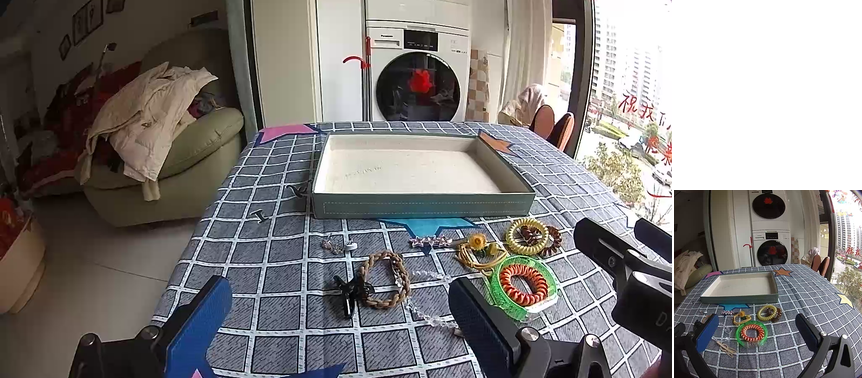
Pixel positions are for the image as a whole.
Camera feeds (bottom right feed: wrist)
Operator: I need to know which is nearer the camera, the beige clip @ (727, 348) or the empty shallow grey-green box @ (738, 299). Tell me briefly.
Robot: The beige clip is closest.
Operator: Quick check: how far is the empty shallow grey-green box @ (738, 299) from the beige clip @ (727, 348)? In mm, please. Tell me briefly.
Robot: They're about 162 mm apart.
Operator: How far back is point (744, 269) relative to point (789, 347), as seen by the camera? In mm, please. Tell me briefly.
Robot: Estimated 440 mm.
